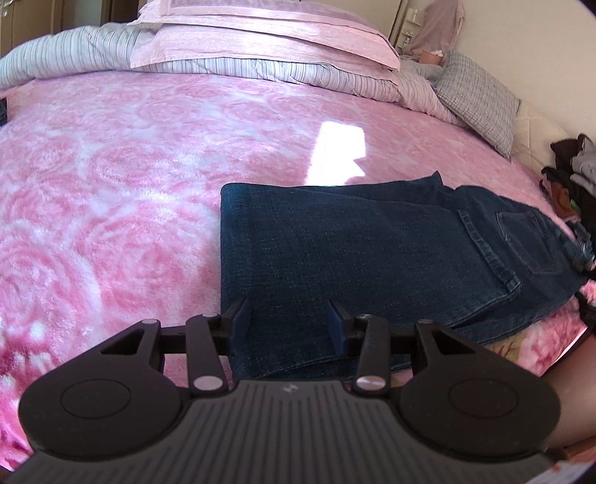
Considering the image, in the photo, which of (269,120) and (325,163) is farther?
(269,120)

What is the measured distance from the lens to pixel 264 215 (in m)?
0.227

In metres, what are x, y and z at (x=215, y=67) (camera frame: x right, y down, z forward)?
(-0.191, -0.437, 0.606)

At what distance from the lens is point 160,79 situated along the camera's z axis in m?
0.555

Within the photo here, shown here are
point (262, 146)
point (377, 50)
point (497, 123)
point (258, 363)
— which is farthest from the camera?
point (497, 123)

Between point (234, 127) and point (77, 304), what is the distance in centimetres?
35.1

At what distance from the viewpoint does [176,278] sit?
7.28 inches

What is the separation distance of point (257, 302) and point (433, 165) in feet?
1.628

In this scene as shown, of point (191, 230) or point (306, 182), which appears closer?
point (191, 230)

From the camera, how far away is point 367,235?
0.762 ft

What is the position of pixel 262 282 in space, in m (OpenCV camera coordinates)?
(-0.018, 0.030, 0.180)

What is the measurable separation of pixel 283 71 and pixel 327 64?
0.129 m

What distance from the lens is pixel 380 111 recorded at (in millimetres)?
704

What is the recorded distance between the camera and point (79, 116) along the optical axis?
36.4 cm

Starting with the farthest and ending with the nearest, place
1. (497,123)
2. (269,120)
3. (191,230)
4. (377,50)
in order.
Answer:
(497,123)
(377,50)
(269,120)
(191,230)

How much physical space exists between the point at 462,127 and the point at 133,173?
1.149 m

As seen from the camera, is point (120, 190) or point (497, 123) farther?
point (497, 123)

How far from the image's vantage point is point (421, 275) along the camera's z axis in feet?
0.701

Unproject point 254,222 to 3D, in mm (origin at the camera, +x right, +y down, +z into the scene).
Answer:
(-28, -11, 219)

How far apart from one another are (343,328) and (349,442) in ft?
0.190

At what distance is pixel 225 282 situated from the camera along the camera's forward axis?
0.177 metres

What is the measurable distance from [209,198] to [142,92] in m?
0.430

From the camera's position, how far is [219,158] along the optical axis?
325 millimetres
